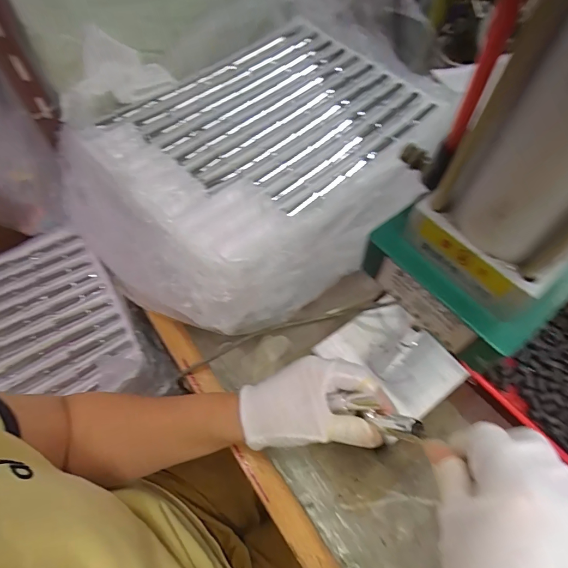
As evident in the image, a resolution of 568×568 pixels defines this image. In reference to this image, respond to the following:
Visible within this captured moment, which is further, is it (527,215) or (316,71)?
(316,71)

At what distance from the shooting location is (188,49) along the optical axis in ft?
1.946

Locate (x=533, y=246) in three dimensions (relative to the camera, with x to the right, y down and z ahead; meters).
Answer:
(0.113, -0.017, 0.166)

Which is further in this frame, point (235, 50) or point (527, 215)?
point (235, 50)

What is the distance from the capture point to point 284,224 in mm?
396

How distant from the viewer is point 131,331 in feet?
1.794

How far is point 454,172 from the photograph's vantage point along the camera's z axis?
0.598ft

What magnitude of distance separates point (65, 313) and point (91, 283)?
0.192 ft

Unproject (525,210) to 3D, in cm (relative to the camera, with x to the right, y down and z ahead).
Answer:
(10.3, -3.1, 15.7)

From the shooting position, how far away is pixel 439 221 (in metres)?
0.194

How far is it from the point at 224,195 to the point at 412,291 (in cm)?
27.7

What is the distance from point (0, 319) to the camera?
0.537 m

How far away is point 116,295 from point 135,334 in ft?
0.243

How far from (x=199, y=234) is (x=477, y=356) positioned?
0.941 ft

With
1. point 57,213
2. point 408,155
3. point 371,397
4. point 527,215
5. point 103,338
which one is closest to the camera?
point 527,215

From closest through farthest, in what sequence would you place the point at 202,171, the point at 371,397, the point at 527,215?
1. the point at 527,215
2. the point at 371,397
3. the point at 202,171

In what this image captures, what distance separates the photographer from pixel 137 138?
0.463 metres

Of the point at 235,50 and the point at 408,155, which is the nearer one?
the point at 408,155

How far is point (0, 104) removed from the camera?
0.469 metres

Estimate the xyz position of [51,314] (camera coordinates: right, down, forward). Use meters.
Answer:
(-0.348, 0.046, 0.550)

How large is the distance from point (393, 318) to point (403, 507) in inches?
7.73

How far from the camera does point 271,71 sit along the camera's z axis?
535 millimetres

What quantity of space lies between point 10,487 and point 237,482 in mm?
309
